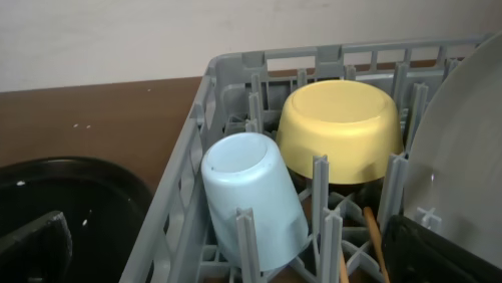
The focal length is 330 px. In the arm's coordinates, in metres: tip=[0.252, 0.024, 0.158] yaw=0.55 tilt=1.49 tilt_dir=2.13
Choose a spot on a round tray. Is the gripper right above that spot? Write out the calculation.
Round tray: pixel (4, 202)
Spot straight below the gripper: below the picture
Gap right in the picture ≈ -0.285 m
Gap up in the picture ≈ 0.215 m
Picture right, in the arm's axes = (cos(yaw), sin(yaw)) = (cos(0.55), sin(0.55)) = (0.853, 0.523)
Picture up, in the arm's axes = (-sin(yaw), cos(yaw)) = (-0.523, 0.853)
Move = gap right * picture right + gap up * picture up = -0.285 * (0.853, 0.523) + 0.215 * (-0.523, 0.853) = (-0.356, 0.034) m
New position = tip + move = (0.252, 0.024) + (-0.356, 0.034) = (-0.104, 0.058) m
Distance to move = sqrt((-0.356)^2 + 0.034^2) = 0.358 m
Lined up (within 0.02 m)? 0.358 >= 0.02, so no
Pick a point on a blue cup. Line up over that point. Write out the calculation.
Blue cup: pixel (248, 197)
Spot straight below the gripper: below the picture
Gap right in the picture ≈ 0.007 m
Gap up in the picture ≈ 0.095 m
Picture right, in the arm's axes = (cos(yaw), sin(yaw)) = (cos(0.55), sin(0.55)) = (0.853, 0.523)
Picture up, in the arm's axes = (-sin(yaw), cos(yaw)) = (-0.523, 0.853)
Move = gap right * picture right + gap up * picture up = 0.007 * (0.853, 0.523) + 0.095 * (-0.523, 0.853) = (-0.044, 0.085) m
New position = tip + move = (0.252, 0.024) + (-0.044, 0.085) = (0.208, 0.109) m
Distance to move = sqrt((-0.044)^2 + 0.085^2) = 0.096 m
Lined up to begin with (within 0.02 m)? 0.096 >= 0.02, so no
